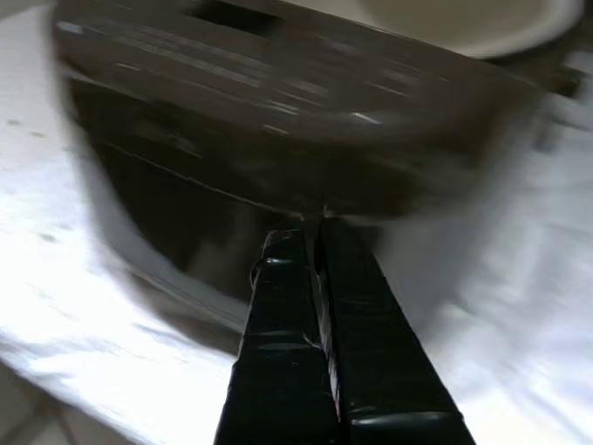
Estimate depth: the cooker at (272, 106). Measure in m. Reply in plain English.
Seen from the camera, the cooker at (272, 106) lies at a depth of 0.210 m.
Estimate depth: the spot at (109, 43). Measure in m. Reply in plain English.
Seen from the camera, the spot at (109, 43) lies at a depth of 0.241 m.
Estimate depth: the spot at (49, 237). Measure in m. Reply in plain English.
Seen from the camera, the spot at (49, 237) lies at a depth of 0.419 m.
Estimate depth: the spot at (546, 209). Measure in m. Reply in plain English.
Seen from the camera, the spot at (546, 209) lies at a depth of 0.428 m.
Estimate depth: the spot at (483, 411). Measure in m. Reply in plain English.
Seen from the camera, the spot at (483, 411) lies at a depth of 0.309 m.
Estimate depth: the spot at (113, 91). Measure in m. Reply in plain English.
Seen from the camera, the spot at (113, 91) lies at a depth of 0.233 m.
